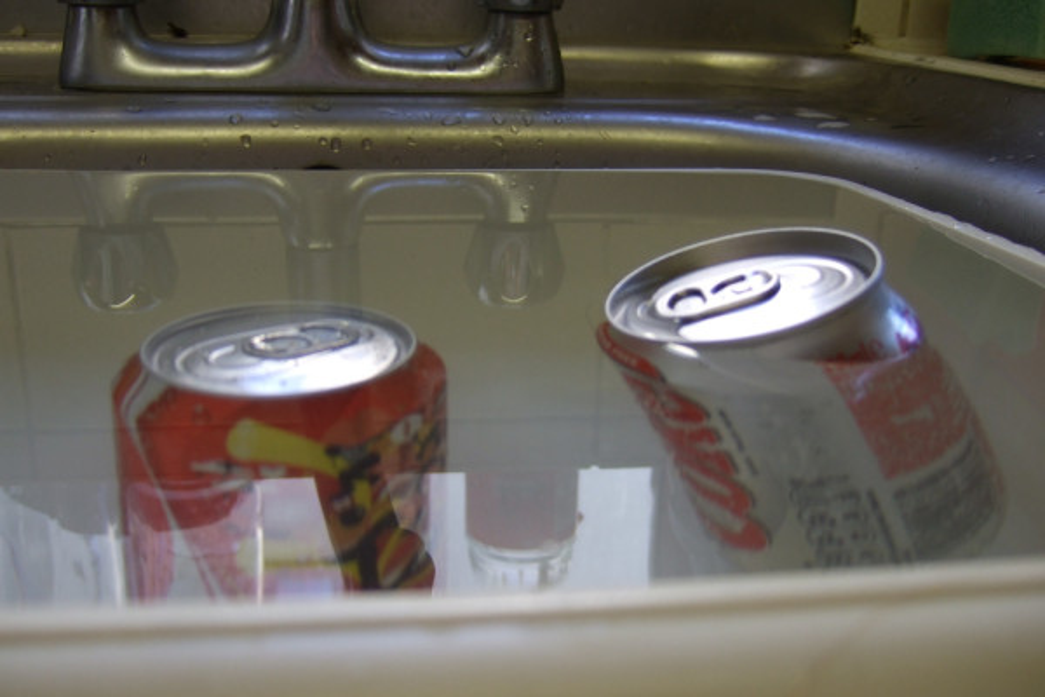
Guess the length of the aluminum can top at (279, 349).
A. 0.050 metres B. 0.078 metres C. 0.032 metres D. 0.122 metres
A. 0.050 metres
The aluminum can top at (279, 349) from the pull tab at (713, 295), distance?
A. 0.146 metres B. 0.085 metres C. 0.049 metres
B. 0.085 metres
At what distance from the camera does the can rim at (737, 251) appear?
A. 0.530 metres B. 0.316 metres
B. 0.316 metres
How long is the pull tab at (713, 295) at its longest point?
A. 0.051 metres B. 0.208 metres C. 0.025 metres D. 0.103 metres
C. 0.025 metres
How far does the camera sit from the can lid at (742, 288)?
A. 0.783 metres B. 0.294 metres C. 0.480 metres
B. 0.294 metres
